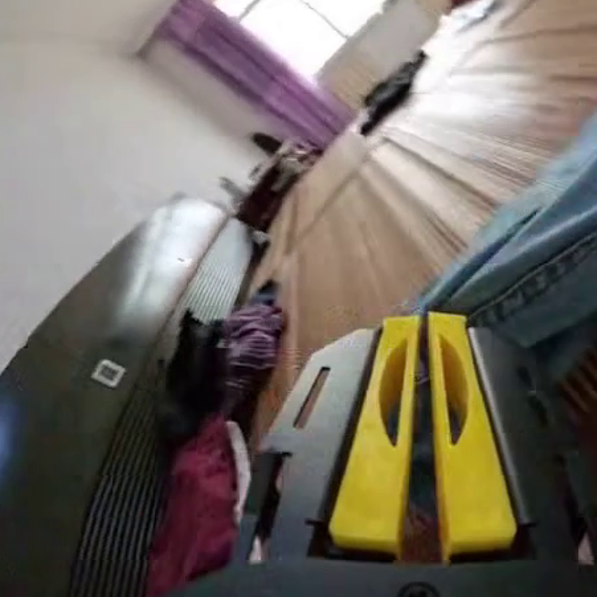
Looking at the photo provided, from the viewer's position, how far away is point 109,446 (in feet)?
3.01

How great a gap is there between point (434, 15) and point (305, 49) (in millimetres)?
1559

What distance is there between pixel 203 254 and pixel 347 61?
336.9 cm

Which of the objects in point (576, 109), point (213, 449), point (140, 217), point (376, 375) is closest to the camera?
point (376, 375)

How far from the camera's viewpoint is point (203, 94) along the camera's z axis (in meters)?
4.16

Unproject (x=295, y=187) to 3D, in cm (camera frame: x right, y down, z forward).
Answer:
(-3.5, -64.4, 217.0)

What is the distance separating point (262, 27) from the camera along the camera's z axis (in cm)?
388.3

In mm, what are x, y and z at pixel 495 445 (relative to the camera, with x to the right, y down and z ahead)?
(41, 32, 69)

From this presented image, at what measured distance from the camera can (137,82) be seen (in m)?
3.34

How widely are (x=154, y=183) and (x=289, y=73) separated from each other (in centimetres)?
253.5

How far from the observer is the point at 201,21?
3715 mm

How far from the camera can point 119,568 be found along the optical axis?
679 millimetres

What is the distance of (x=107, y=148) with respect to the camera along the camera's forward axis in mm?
2200

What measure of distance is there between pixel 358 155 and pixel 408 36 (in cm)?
363.9

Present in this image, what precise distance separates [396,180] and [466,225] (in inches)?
14.63

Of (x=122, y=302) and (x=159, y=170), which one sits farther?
(x=159, y=170)

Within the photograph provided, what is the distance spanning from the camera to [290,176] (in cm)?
240.8

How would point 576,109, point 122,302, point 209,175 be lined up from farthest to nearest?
point 209,175 > point 122,302 > point 576,109

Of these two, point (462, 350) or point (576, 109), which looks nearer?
point (462, 350)

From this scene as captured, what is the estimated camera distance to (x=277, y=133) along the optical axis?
170.42 inches

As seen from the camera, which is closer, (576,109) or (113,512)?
(576,109)

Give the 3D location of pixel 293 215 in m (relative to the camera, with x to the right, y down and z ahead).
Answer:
(-0.033, -0.372, 1.687)

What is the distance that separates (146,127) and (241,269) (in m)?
1.70
